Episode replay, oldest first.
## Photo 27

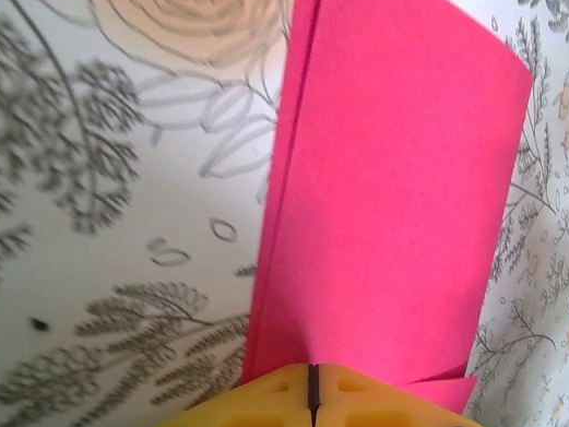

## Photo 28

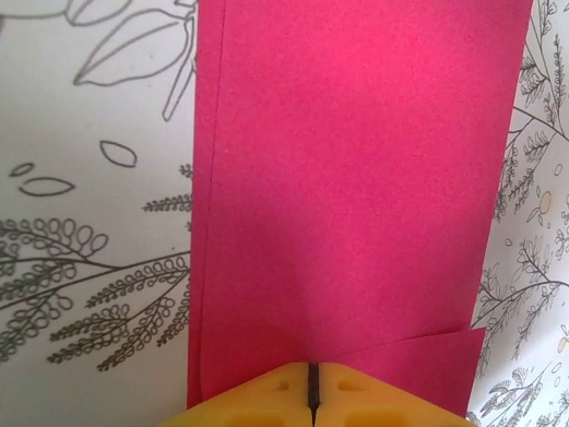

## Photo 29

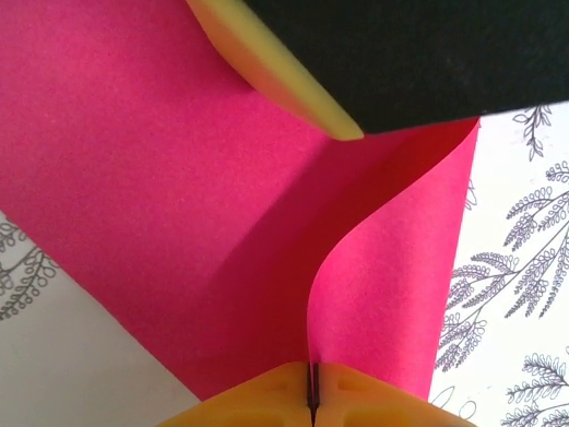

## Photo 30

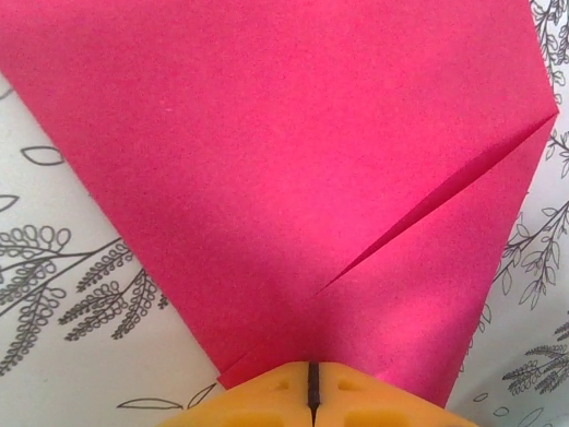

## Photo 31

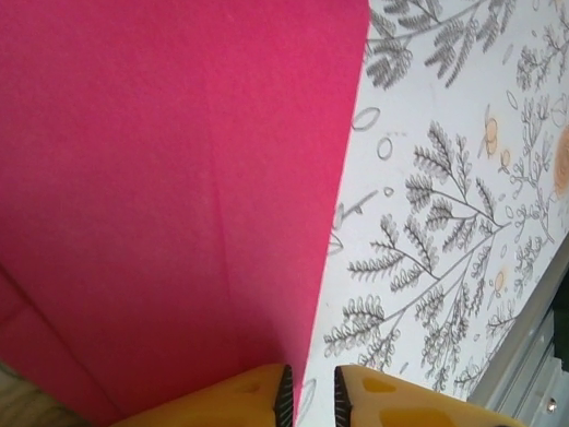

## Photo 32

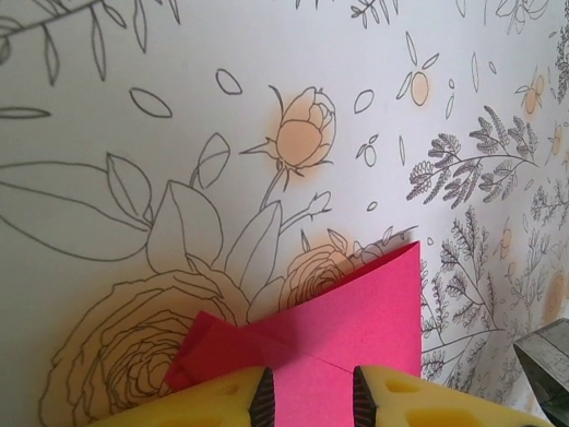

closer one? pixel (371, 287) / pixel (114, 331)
pixel (114, 331)
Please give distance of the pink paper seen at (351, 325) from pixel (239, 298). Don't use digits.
thirty-eight millimetres
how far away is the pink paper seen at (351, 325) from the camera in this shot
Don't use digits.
one hundred twelve millimetres
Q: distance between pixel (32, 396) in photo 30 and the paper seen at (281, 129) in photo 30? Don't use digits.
sixty-four millimetres
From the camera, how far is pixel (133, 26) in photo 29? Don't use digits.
eighty-three millimetres
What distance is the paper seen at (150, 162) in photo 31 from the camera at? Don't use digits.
seventy millimetres
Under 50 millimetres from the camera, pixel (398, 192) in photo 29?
no
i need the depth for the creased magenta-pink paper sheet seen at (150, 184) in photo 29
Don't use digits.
eighty-seven millimetres
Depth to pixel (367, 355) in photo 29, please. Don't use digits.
one hundred millimetres
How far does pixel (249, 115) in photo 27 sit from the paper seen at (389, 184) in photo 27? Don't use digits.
forty-two millimetres
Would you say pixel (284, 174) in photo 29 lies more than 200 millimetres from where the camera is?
no
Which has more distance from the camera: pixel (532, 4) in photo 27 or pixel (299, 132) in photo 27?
pixel (532, 4) in photo 27
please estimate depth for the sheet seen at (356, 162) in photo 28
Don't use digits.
ninety-three millimetres
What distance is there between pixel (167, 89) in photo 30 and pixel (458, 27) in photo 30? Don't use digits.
sixty-one millimetres
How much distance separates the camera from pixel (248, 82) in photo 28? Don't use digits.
seventy-four millimetres
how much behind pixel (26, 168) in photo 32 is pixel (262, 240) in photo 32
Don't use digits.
thirty millimetres
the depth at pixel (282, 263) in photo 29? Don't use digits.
ninety-five millimetres
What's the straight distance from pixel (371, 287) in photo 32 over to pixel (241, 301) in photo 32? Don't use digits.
forty-two millimetres
